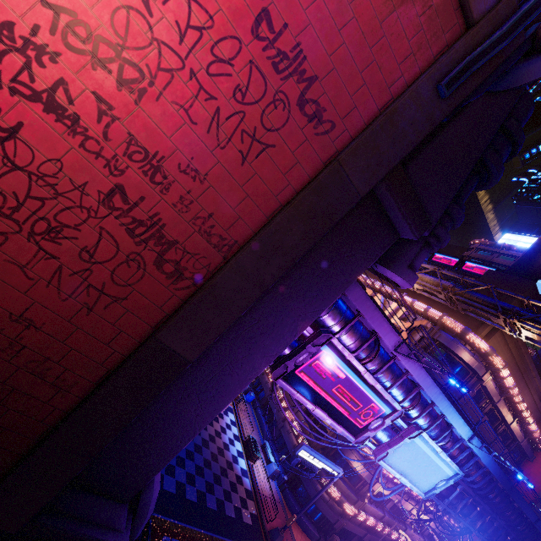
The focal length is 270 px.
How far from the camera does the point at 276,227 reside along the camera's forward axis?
6.71m

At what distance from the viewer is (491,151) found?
995 cm

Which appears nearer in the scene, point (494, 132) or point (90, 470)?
point (90, 470)

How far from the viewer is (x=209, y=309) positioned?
6789 millimetres

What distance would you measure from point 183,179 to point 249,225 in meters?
1.84

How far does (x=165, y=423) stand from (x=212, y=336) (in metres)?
4.12

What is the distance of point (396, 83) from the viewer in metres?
6.91

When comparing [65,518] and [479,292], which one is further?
[479,292]

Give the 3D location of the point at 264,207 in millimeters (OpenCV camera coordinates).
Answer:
(-159, -1580, 6785)

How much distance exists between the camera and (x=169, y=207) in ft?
20.1

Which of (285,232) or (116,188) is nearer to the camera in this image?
(116,188)

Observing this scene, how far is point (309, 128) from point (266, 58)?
1702 mm

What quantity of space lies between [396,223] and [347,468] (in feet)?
82.9

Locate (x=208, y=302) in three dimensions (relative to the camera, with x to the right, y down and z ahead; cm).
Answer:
(-154, 79, 672)

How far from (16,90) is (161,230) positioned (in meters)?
3.35

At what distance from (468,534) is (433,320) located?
19395 mm

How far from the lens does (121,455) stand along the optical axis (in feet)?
28.1

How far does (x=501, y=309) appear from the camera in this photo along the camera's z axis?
65.9 feet

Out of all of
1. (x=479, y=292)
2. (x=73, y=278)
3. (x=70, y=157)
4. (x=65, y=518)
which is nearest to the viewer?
(x=70, y=157)

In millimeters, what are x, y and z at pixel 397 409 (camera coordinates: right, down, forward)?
(6272, 6856, 13336)

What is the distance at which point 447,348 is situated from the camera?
82.9ft

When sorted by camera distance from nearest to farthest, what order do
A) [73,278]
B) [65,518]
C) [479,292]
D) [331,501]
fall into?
1. [73,278]
2. [65,518]
3. [331,501]
4. [479,292]

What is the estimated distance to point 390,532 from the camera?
26.4 m
